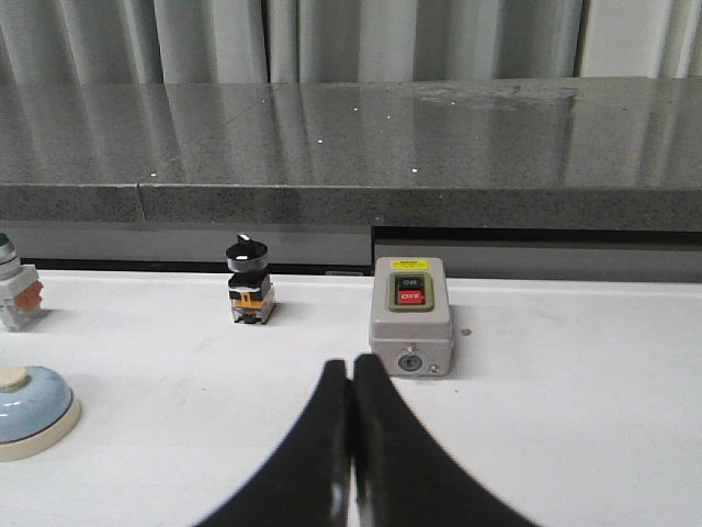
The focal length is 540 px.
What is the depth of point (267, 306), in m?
0.47
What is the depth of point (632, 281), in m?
0.51
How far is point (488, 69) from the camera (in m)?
1.03
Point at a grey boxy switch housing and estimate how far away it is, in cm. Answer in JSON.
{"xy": [410, 339], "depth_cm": 37.9}
